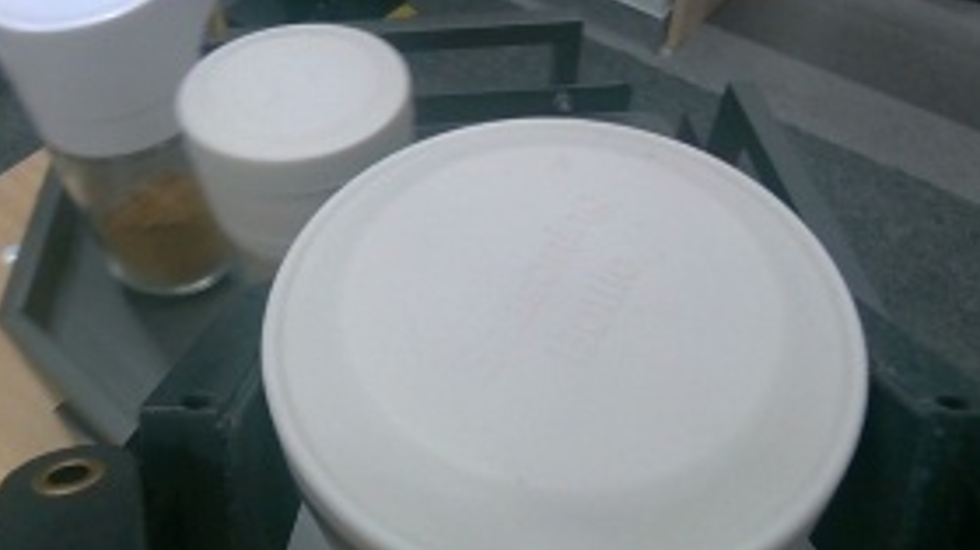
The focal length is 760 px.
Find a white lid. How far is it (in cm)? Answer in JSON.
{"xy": [561, 362], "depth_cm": 7.2}
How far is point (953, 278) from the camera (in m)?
1.369
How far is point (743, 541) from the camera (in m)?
0.062
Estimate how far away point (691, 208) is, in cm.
8.6
